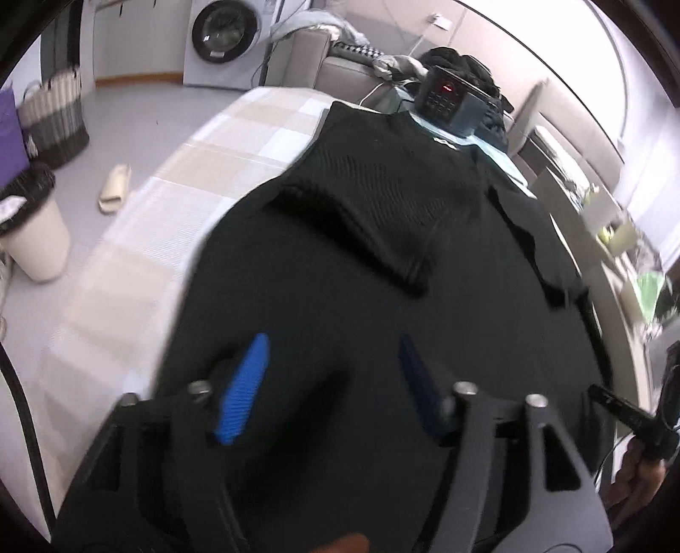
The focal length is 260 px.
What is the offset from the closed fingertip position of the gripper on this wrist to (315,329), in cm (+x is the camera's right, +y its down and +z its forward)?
(-1.0, 0.3, 3.3)

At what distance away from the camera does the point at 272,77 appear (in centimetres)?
172.6

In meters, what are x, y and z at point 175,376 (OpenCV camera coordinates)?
(-0.087, 0.059, 0.119)

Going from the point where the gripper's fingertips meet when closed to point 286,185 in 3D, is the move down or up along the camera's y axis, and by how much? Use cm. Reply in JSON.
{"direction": "up", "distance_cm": 10.3}

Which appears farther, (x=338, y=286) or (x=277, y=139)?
(x=277, y=139)

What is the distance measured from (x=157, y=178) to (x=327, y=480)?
11.50 inches

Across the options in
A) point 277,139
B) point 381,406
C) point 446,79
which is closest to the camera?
point 381,406

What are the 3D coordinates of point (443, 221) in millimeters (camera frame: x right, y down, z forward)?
(122, -53, 269)

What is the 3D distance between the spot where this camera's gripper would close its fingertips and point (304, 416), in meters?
0.050

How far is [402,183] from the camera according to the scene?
0.283 meters

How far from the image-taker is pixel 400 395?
15.2 cm

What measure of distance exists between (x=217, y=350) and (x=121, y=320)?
7.6 centimetres

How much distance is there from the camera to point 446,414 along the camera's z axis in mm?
67

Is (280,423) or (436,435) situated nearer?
(436,435)

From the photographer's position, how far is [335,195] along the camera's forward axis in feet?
0.691

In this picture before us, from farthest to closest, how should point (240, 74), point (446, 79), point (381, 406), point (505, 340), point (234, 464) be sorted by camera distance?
point (240, 74)
point (446, 79)
point (505, 340)
point (381, 406)
point (234, 464)

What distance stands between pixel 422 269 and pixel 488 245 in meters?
0.147

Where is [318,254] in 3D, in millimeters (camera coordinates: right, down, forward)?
(-10, -12, 198)

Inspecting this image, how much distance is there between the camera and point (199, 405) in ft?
0.215

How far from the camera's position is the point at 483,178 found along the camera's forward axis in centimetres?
41.1

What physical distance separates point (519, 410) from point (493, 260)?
0.256 m

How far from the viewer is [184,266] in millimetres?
171

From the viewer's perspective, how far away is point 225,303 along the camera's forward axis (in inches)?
6.07

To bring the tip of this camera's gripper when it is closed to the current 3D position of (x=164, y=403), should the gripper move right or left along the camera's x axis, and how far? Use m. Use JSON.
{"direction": "left", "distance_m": 0.055}

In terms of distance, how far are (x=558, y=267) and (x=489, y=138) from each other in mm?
1190

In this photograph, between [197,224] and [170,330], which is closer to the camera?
[170,330]

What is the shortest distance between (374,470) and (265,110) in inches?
18.12
